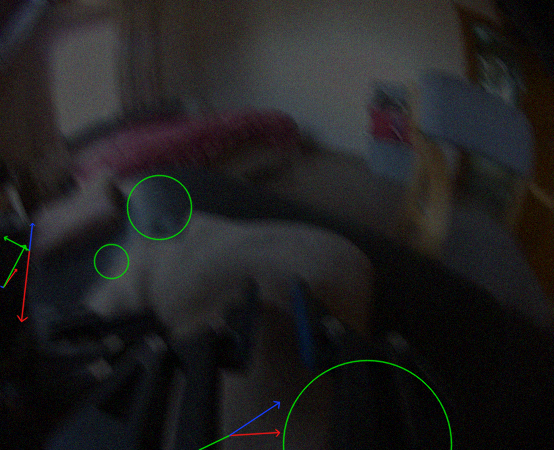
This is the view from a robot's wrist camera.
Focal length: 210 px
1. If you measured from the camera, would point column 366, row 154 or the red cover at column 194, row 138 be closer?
The red cover at column 194, row 138
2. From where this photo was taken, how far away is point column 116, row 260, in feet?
0.8 ft
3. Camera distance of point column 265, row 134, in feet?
4.8 ft
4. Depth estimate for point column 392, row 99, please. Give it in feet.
4.2 ft
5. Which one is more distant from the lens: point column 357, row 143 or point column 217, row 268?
Point column 357, row 143
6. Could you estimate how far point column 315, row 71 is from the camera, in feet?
6.0 ft
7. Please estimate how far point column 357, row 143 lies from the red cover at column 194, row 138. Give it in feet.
5.8 ft
